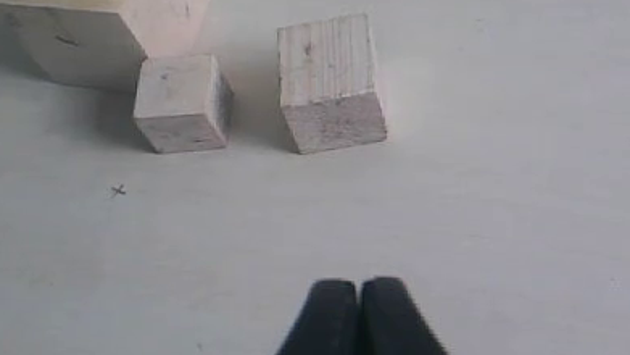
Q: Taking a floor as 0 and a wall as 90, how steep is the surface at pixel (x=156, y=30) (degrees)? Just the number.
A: 89
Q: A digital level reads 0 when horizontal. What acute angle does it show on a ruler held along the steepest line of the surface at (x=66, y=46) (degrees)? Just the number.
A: 90
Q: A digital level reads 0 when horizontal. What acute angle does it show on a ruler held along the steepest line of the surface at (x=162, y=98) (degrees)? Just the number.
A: 0
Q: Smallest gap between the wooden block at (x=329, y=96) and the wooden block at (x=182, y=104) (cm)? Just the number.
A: 4
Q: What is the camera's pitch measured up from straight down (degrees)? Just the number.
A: 30
